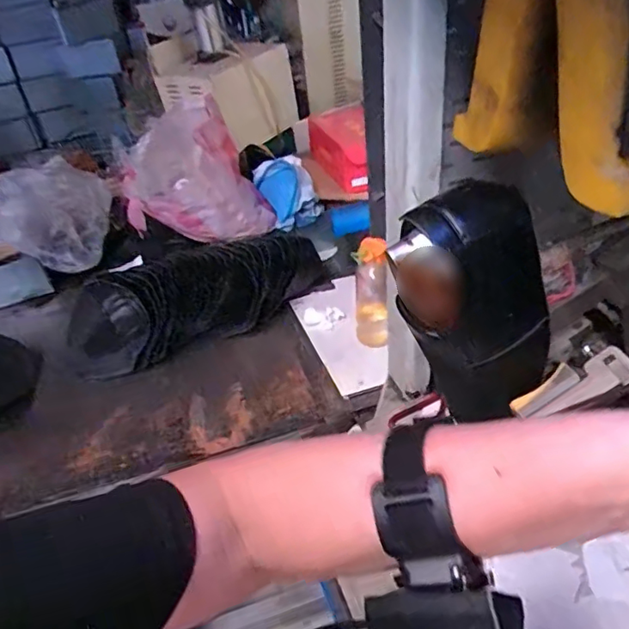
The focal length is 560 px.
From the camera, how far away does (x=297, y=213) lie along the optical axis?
1.156 m

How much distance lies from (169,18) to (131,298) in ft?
3.412

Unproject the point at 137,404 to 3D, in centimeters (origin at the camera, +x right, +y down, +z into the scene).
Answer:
(-32.4, 16.5, 103.0)

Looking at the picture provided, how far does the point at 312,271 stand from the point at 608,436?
86.9cm

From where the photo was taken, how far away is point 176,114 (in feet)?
3.482

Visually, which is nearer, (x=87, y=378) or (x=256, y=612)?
(x=87, y=378)

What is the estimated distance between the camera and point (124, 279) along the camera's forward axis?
3.393ft

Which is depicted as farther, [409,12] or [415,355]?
[415,355]

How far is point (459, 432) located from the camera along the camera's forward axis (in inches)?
10.48

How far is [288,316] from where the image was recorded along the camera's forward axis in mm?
1065

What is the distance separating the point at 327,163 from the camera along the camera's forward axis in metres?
1.317

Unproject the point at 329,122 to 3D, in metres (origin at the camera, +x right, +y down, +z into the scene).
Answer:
(0.035, -0.449, 1.312)

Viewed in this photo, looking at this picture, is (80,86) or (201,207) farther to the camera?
(80,86)

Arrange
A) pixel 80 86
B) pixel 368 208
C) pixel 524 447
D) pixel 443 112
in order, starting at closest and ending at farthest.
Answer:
pixel 524 447, pixel 443 112, pixel 368 208, pixel 80 86

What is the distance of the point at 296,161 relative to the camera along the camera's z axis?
1.260m

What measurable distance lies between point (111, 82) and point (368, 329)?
1.761 meters

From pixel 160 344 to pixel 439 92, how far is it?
0.668m

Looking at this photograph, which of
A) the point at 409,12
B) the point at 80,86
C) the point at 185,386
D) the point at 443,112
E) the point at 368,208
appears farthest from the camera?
the point at 80,86

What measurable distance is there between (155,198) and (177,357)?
0.317 meters

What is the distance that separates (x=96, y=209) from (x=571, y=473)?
4.325 ft

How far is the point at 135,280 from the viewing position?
1.016 metres

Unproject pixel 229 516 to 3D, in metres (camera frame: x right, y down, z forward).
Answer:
(-0.043, 0.102, 0.285)

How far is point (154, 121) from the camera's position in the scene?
1077 mm
